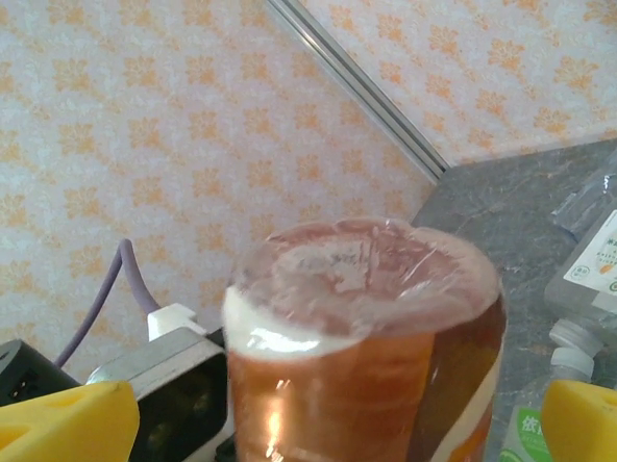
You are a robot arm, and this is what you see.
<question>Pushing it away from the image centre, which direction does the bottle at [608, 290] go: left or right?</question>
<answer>right</answer>
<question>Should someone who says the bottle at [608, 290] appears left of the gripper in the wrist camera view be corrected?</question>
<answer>yes</answer>
